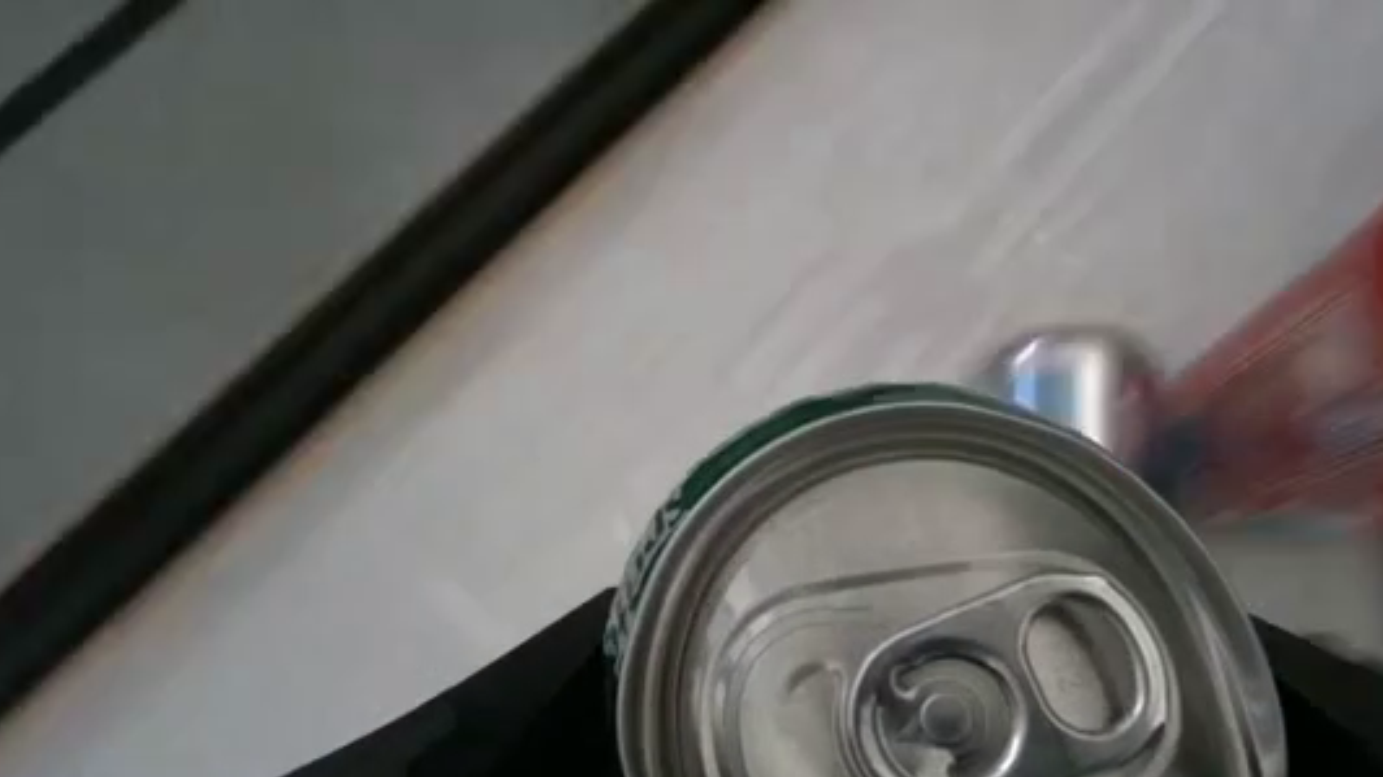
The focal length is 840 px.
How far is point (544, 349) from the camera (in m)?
0.27
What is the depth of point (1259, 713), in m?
0.07
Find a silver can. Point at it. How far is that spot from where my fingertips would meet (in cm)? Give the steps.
Where the fingertips would meet: at (875, 622), depth ≈ 11.0 cm
Silver can: at (950, 715), depth ≈ 7.4 cm
Forward = object depth − fingertip depth = 7.4 − 11.0 = -3.6 cm
Right of the fingertips ≈ 0.3 cm
Down from the fingertips ≈ 0.2 cm
Straight-line distance = √(forward² + right² + down²) = √((-3.6)² + 0.3² + 0.2²) = 3.6 cm
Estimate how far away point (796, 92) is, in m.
0.29
